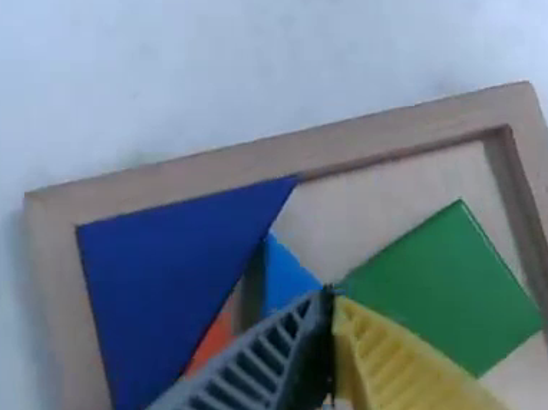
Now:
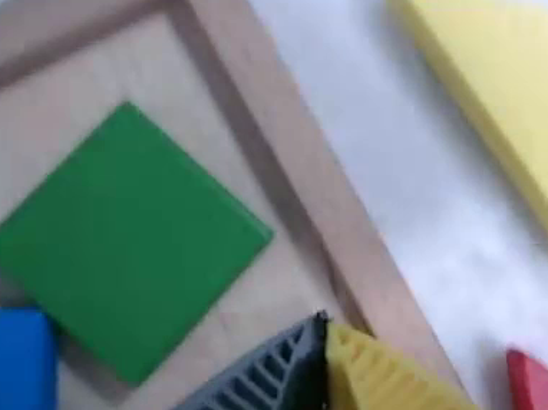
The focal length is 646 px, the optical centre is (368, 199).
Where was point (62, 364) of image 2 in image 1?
hidden
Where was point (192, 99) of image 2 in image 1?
[493, 209]
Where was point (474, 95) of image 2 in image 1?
out of view
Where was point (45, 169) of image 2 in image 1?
[381, 235]
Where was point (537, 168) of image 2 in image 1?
out of view
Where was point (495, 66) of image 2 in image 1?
out of view
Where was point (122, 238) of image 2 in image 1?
[443, 299]
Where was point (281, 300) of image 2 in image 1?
[530, 374]
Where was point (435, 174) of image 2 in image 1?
out of view
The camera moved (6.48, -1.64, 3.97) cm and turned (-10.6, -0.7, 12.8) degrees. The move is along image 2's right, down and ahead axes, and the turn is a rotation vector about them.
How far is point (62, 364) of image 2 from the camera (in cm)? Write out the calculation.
Match in image 1: hidden, so can't triangulate
Depth ≈ 12.1 cm
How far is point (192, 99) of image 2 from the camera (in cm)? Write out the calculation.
Match in image 1: (493, 209)
Lens distortion: small
Corrected for the turn = (493, 209) rotated by (10.6, 0.7, -12.8) degrees = (489, 60)
Disparity in x = 489 - 192 = 297 px
Pixels from centre = 489 - 368 = 121 px
Depth = (focal length · move right - pixels from centre · move ahead) / disparity = (646 · 6.48 - 121 · 3.97) / 297 = (4186.08 - 480.37) / 297 = 3705.71 / 297 = 12.5 cm
